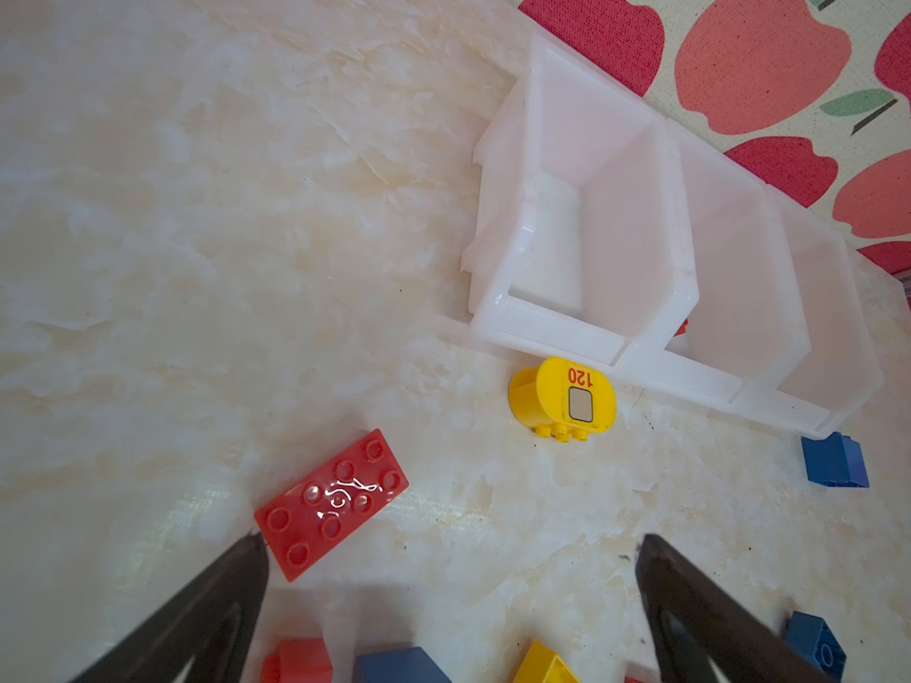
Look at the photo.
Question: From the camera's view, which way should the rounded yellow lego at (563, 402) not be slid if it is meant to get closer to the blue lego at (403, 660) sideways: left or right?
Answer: right

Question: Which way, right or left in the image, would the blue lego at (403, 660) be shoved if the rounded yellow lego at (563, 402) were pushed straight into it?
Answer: left

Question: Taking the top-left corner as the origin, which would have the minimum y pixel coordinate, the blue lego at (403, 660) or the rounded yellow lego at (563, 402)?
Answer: the rounded yellow lego

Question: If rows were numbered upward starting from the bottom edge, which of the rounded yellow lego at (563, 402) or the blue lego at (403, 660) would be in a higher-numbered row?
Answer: the rounded yellow lego

